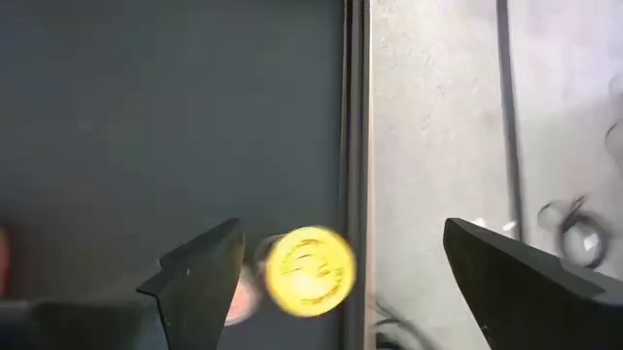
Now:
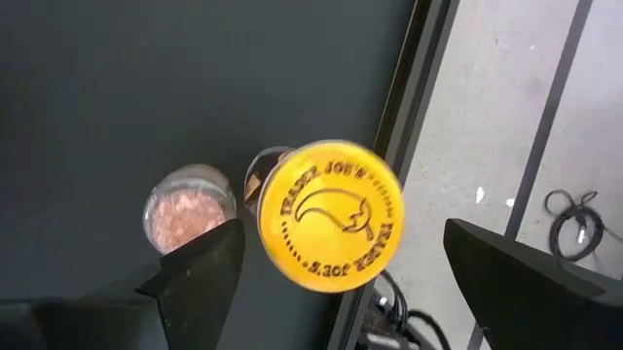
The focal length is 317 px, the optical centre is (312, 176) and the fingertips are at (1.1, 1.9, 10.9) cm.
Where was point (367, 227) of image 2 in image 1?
[329, 272]
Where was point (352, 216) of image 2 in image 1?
[320, 267]
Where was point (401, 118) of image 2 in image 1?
[352, 191]
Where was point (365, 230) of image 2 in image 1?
[329, 274]
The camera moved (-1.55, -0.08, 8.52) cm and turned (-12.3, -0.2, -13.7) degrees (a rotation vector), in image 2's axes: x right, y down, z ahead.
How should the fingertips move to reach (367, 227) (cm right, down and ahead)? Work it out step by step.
In image 1: (329, 272)
Lens distortion: small
Corrected for the turn = (329, 272) rotated by (12.3, 0.2, 13.7) degrees = (315, 203)
Shift in x = 315 - 367 = -52 px
Pixels from centre = 315 - 312 = 3 px
Depth = (focal length * move right - pixels from centre * move ahead) / shift = (317 * (-1.55) - 3 * 8.52) / (-52) = (-491.35 - 25.56) / (-52) = -516.91 / (-52) = 9.9 cm
Right of the camera = (x - centre x) * depth / focal length = (367 - 312) * 9.9 / 317 = 1.7 cm
Down from the camera = (y - centre y) * depth / focal length = (227 - 176) * 9.9 / 317 = 1.6 cm
Offset = (right, down, depth) - fingertips = (1.7, 1.6, 9.9) - (1.1, 1.9, 10.9) = (0.6, -0.3, -1.0) cm
Between the fingers? yes
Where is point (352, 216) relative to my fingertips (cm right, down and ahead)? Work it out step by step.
In image 1: (320, 267)
Lens distortion: small
Corrected for the turn = (320, 267) rotated by (12.3, 0.2, 13.7) degrees = (308, 197)
Shift in x = 308 - 352 = -44 px
Pixels from centre = 308 - 312 = -4 px
Depth = (focal length * move right - pixels from centre * move ahead) / shift = (317 * (-1.55) - (-4) * 8.52) / (-44) = (-491.35 - (-34.08)) / (-44) = -457.27 / (-44) = 10.4 cm
Right of the camera = (x - centre x) * depth / focal length = (352 - 312) * 10.4 / 317 = 1.3 cm
Down from the camera = (y - centre y) * depth / focal length = (216 - 176) * 10.4 / 317 = 1.3 cm
Offset = (right, down, depth) - fingertips = (1.3, 1.3, 10.4) - (1.1, 1.9, 10.9) = (0.2, -0.6, -0.5) cm
Between the fingers? yes
